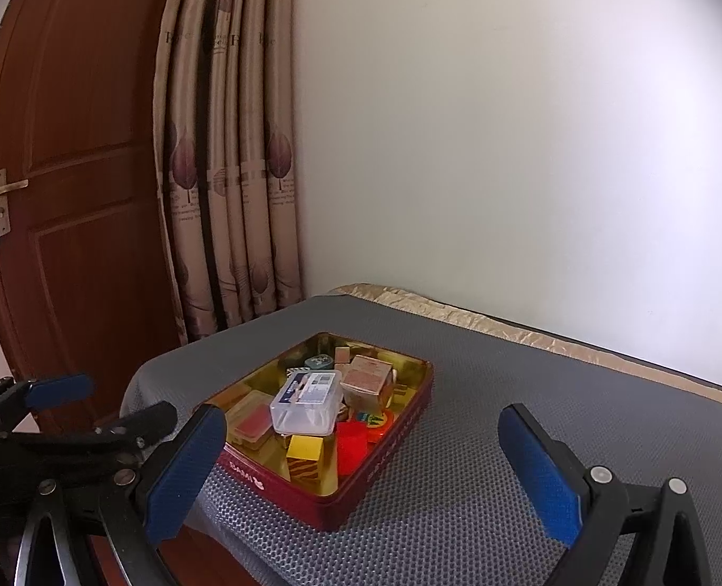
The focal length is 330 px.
The camera sees the surface at (562,174) at a depth of 19 inches.
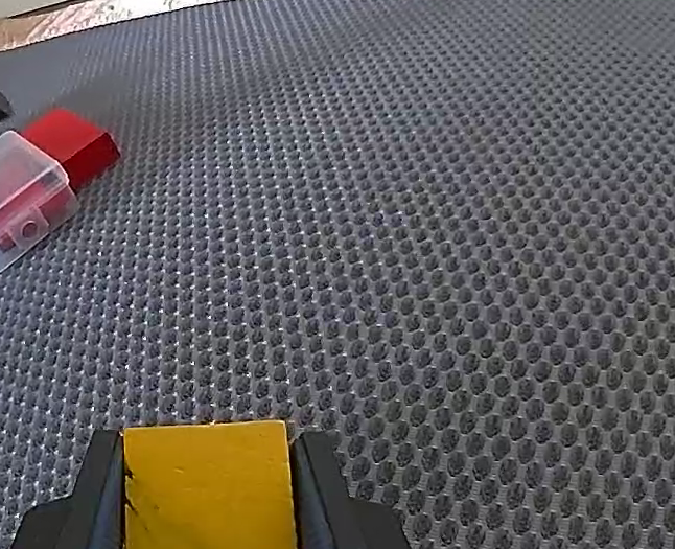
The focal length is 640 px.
The camera sees the surface at (281,110) at a depth of 11 inches.
